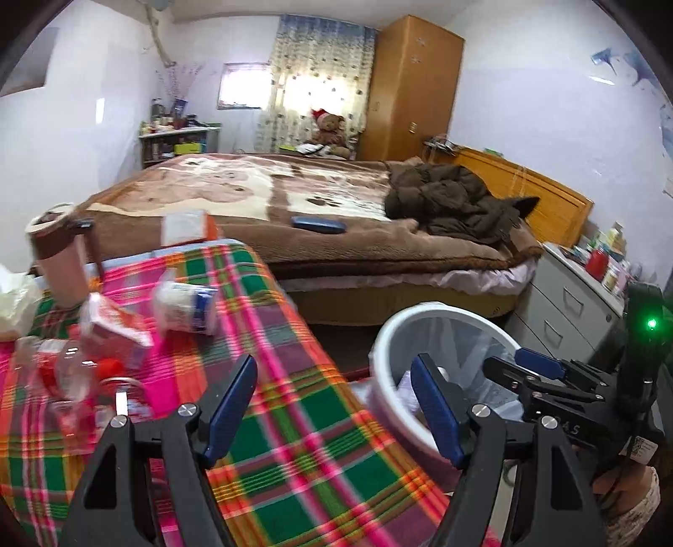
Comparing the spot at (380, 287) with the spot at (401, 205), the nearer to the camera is the spot at (380, 287).
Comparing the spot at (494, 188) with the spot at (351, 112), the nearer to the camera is the spot at (494, 188).
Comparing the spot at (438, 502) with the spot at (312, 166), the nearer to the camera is the spot at (438, 502).
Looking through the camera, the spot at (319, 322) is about 26 in away.
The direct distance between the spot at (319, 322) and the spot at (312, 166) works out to 45 in.
